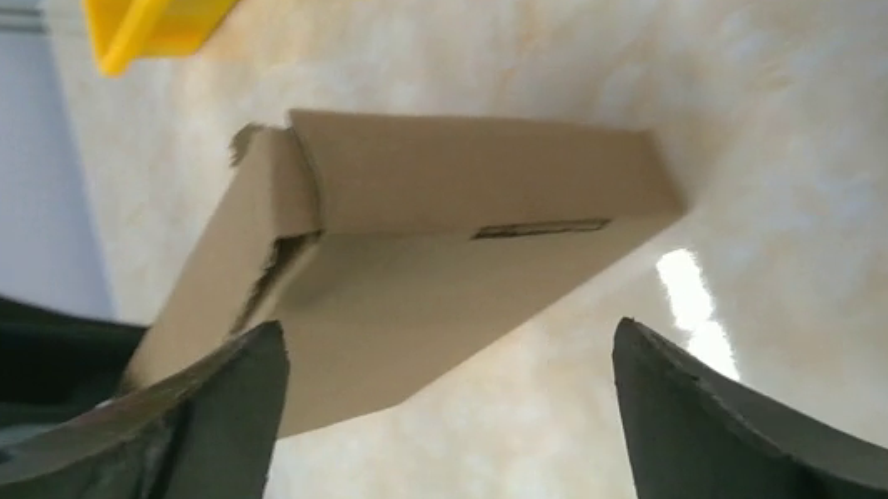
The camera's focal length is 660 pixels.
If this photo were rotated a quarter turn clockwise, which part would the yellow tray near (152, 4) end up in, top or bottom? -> top
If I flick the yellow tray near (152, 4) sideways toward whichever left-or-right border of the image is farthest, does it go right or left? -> right
